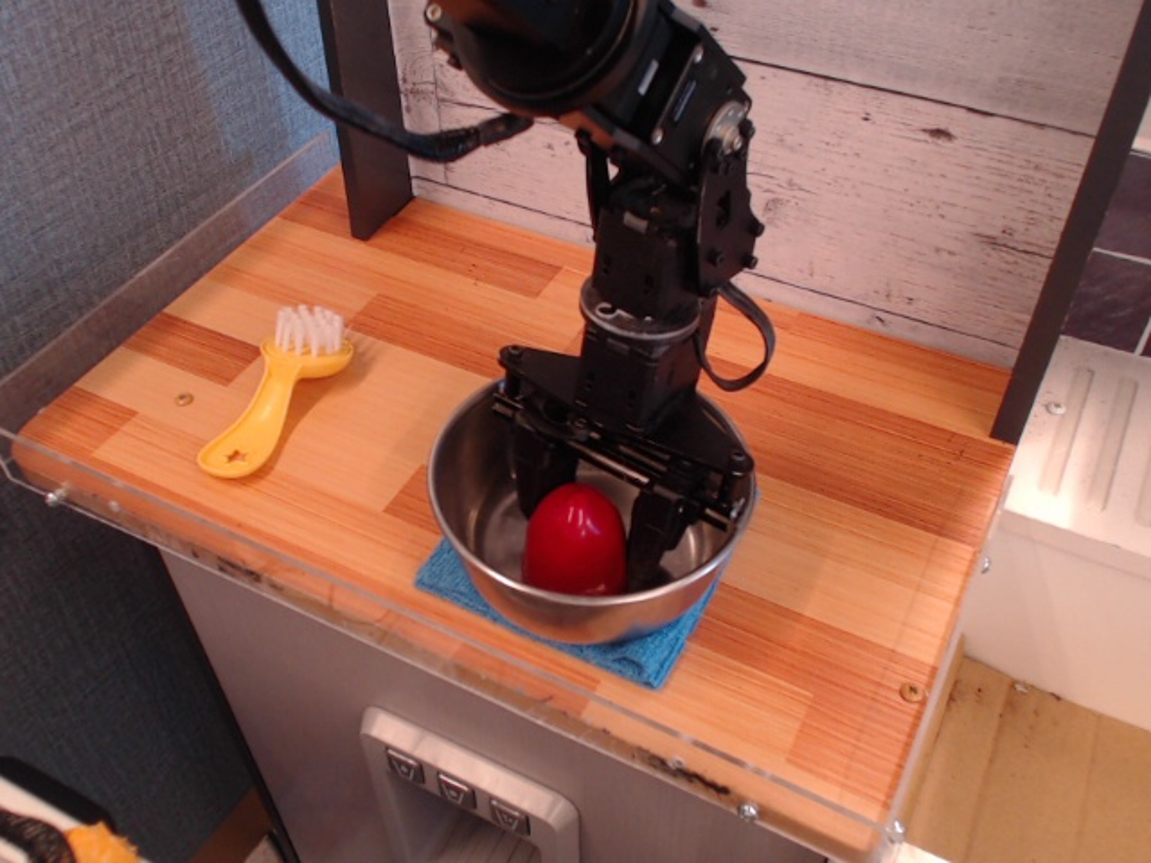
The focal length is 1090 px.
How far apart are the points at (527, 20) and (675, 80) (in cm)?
6.5
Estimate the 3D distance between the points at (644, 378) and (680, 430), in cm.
2.9
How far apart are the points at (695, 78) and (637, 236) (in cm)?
6.1
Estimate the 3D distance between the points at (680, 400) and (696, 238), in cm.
8.3
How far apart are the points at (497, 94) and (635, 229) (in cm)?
9.1
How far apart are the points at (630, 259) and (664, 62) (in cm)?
7.3
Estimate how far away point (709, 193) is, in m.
0.314
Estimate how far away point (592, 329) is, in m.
0.364
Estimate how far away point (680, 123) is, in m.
0.290
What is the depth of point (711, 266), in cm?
34.0
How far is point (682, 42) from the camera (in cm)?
28.0
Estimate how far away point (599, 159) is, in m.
0.337
